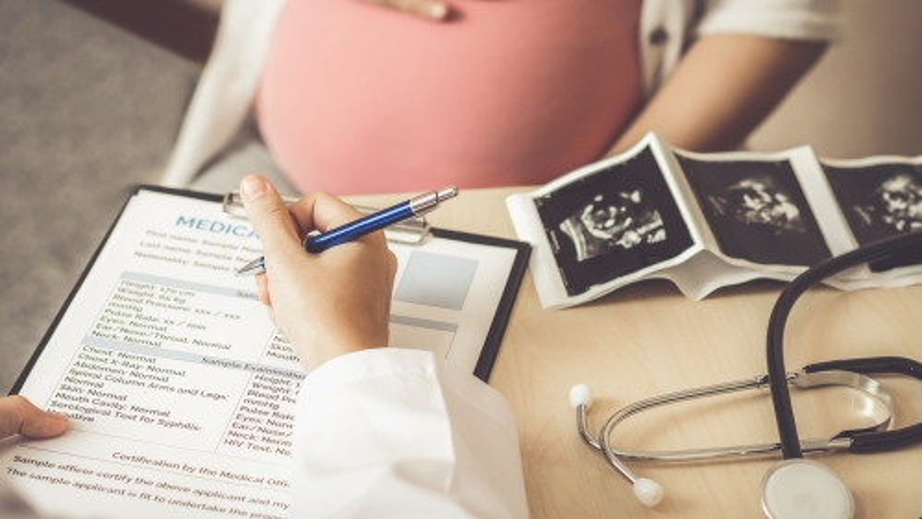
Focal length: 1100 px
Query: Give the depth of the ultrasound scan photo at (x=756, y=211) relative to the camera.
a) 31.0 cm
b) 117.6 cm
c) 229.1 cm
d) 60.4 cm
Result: d
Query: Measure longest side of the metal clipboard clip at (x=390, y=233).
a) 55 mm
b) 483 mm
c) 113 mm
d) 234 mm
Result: c
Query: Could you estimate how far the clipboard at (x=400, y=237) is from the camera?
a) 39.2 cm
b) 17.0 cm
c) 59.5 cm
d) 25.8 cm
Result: c
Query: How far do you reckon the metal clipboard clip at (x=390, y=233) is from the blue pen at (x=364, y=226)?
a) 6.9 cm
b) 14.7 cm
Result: a
